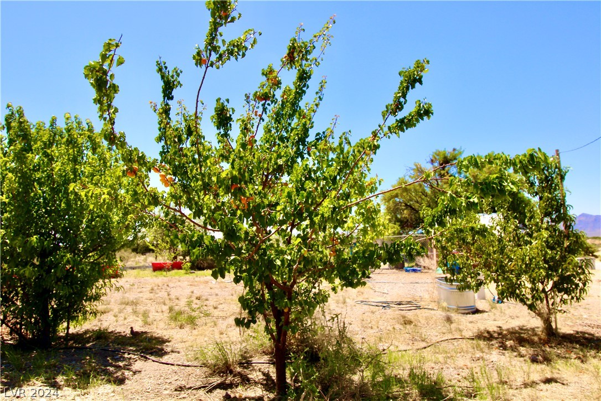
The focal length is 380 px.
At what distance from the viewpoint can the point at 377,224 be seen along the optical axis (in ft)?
13.0

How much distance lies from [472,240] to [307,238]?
410cm

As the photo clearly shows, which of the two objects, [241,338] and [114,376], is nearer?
[114,376]

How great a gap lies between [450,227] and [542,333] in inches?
152

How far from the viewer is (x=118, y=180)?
132 inches

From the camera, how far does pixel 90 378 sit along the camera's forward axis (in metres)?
4.28

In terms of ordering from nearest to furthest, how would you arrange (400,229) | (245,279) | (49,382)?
(245,279), (49,382), (400,229)

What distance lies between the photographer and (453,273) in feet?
20.2

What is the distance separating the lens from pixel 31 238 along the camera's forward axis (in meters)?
4.58

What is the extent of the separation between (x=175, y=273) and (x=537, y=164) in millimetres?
17166

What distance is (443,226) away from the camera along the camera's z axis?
10.9 ft

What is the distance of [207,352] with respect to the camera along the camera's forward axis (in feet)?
16.2

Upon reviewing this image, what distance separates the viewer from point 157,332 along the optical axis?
6.70 metres

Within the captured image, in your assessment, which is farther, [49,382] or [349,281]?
[49,382]

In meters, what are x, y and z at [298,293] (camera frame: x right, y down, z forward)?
(-0.03, 1.01, 4.09)

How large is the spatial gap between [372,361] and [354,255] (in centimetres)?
166

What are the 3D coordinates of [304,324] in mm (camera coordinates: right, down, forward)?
(52, 1560, 4758)

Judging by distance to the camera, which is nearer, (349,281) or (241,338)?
(349,281)

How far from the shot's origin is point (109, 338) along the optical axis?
20.7ft

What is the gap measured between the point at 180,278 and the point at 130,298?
528 cm

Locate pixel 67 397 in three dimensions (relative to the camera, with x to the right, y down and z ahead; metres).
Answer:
(-2.36, 1.99, 3.81)

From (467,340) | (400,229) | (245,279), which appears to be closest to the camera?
(245,279)

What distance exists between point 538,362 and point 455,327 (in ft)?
6.17
